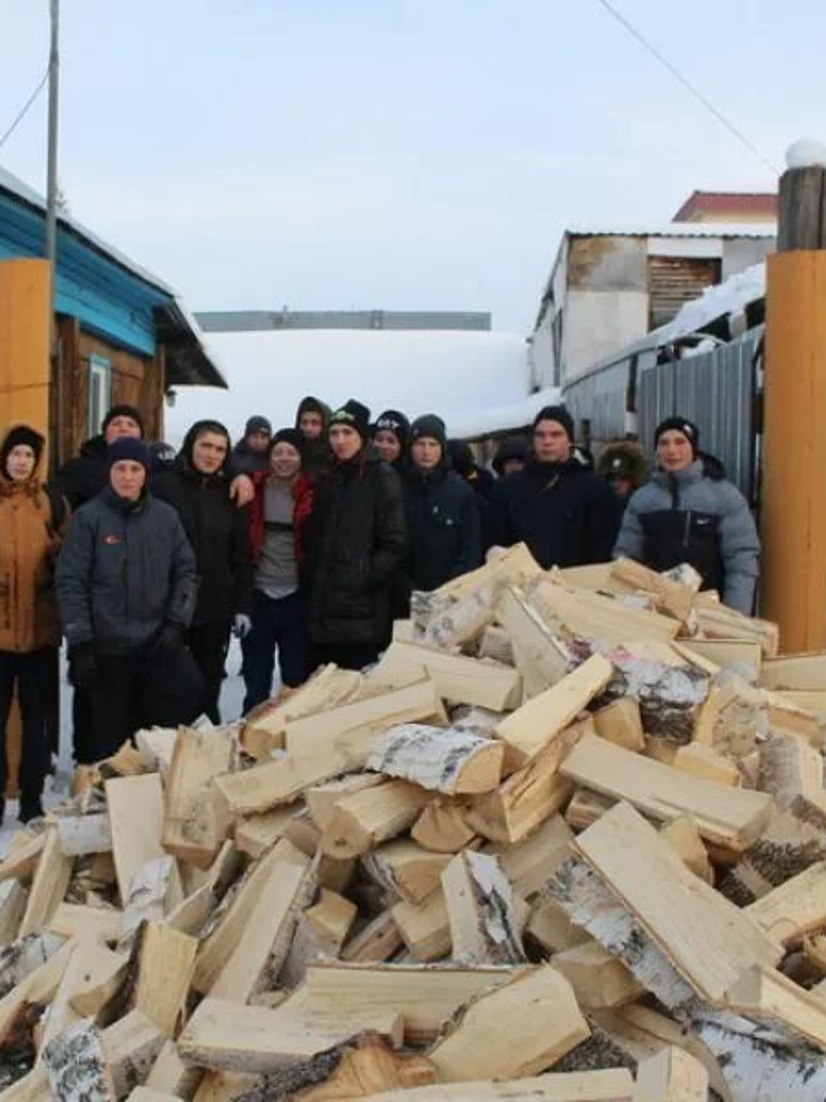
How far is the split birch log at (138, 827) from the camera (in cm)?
398.1
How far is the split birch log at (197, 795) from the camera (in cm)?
383.0
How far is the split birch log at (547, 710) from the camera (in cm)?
339.3
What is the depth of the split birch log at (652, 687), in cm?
359.6
